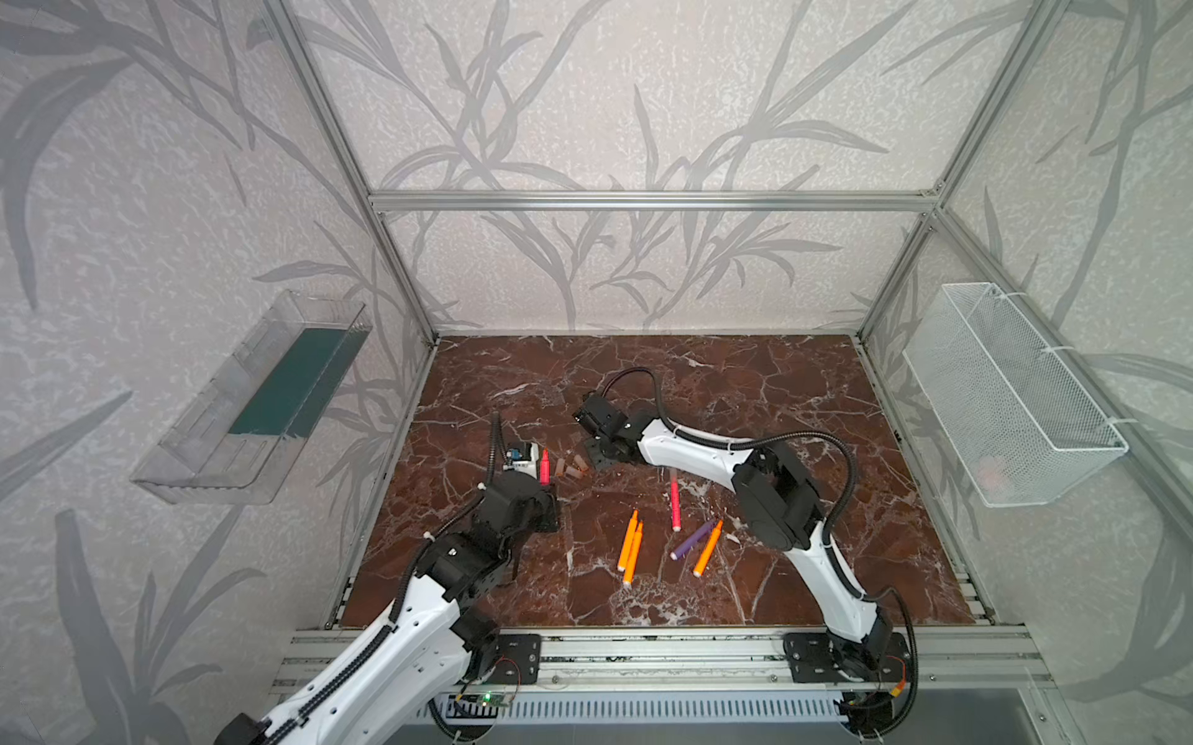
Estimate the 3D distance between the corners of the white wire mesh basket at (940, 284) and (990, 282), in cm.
9.6
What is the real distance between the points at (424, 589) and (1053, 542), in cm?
94.2
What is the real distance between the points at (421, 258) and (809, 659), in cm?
113.9
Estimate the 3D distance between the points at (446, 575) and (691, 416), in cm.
66.1
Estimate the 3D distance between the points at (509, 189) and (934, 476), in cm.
111.7
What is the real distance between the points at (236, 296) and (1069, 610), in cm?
134.9
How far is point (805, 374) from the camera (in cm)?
116.3
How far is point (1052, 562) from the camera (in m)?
0.739
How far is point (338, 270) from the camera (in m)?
0.904
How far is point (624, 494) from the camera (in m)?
0.949
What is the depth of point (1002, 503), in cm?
72.0
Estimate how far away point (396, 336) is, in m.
1.127
